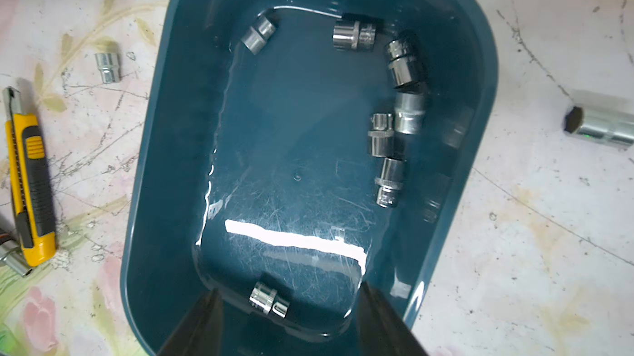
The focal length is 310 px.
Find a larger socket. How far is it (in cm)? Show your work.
Pixel: (603, 125)
Endpoints: (598, 142), (607, 107)
Size in pixels = √((607 - 598)² + (142 - 107)²) = 36 px
True size ≈ 1.8 cm
Distance from the camera = focal length · true size / size in pixels = 310 · 1.8 / 36 = 15.5 cm
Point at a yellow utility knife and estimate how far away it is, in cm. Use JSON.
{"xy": [29, 177], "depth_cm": 28.0}
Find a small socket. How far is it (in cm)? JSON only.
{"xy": [107, 66], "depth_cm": 24.9}
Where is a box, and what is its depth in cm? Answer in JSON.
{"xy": [156, 129], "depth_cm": 18.0}
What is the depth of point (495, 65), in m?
0.127
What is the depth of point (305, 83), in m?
0.213
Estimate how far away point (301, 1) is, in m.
0.203
